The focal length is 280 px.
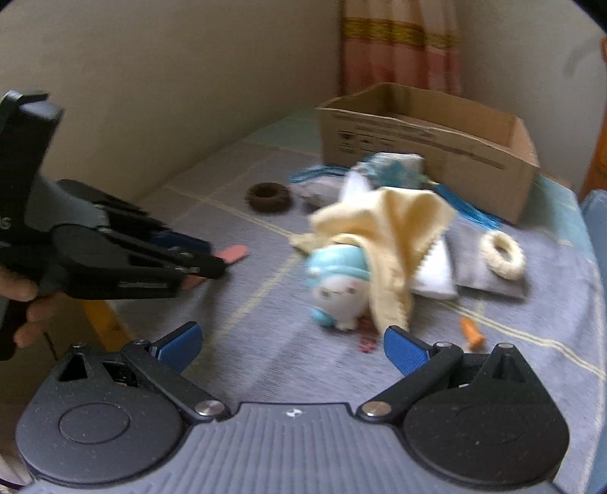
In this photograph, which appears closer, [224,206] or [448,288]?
[448,288]

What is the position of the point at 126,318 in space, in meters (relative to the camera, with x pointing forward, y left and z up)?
(0.204, 0.139, -0.048)

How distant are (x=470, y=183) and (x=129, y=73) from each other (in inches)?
16.95

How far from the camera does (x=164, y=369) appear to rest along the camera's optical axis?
0.072 m

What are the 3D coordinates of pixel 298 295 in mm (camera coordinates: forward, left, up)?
(209, -4, -26)

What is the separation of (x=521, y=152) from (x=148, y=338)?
0.469 metres

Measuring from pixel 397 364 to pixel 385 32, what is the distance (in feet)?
2.589

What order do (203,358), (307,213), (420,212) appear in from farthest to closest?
(307,213)
(203,358)
(420,212)

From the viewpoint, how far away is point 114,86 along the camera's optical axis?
0.834 feet

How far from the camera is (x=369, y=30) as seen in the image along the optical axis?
21.57 inches

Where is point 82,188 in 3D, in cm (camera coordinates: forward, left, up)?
(16.9, 16.3, 5.6)

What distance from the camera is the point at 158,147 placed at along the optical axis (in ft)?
1.156

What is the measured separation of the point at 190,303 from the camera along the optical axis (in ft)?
0.694

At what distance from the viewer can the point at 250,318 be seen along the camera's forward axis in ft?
0.648

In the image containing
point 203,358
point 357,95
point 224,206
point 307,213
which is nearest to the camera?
point 203,358

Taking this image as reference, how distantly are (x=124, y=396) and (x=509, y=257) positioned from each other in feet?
0.848

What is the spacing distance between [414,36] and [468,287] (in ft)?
2.281

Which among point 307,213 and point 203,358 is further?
point 307,213

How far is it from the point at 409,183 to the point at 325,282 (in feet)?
0.584

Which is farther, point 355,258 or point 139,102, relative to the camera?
point 139,102

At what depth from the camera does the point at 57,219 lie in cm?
11.8

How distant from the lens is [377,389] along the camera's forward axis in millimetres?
152

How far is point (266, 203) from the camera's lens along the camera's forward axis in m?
0.280
